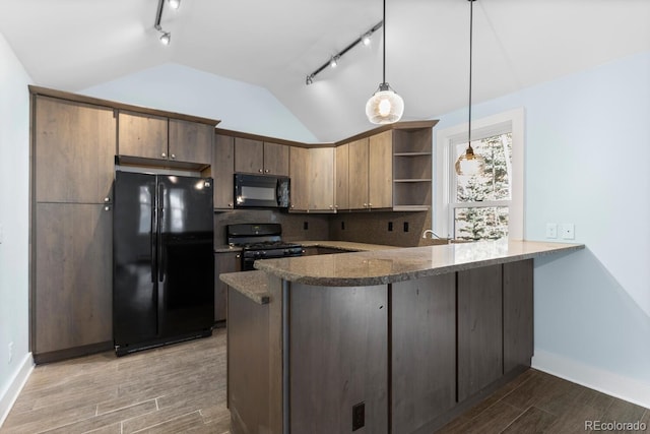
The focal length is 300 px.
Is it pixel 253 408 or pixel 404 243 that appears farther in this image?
pixel 404 243

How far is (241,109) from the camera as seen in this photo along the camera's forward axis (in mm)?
4168

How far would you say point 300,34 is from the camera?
2.97 meters

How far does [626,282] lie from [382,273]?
212cm

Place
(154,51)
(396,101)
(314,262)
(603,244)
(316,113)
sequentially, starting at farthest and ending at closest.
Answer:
(316,113)
(154,51)
(603,244)
(396,101)
(314,262)

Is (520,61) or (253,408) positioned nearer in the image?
(253,408)

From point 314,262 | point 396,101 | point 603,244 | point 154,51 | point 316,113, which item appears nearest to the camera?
point 314,262

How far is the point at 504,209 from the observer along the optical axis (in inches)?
113

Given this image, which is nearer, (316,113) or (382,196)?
(382,196)

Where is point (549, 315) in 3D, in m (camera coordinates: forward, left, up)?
(2.47, -1.85, -0.81)

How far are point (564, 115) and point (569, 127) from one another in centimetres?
11

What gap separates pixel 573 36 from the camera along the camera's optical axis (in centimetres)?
209

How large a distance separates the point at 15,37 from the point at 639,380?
4.79 meters

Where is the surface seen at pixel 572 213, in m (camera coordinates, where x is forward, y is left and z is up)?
(2.32, -1.91, 0.02)

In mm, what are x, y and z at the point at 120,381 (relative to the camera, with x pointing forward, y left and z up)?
(2307, 1574, -1266)

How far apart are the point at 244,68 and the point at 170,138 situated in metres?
1.39

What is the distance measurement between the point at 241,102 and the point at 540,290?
13.3 feet

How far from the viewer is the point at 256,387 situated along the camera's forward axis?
1.44 m

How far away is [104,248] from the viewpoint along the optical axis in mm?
2838

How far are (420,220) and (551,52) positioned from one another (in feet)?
6.31

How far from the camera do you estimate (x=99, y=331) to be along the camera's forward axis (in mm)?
2799

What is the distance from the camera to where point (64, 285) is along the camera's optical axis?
2660 millimetres

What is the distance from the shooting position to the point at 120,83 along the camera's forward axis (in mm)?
3303
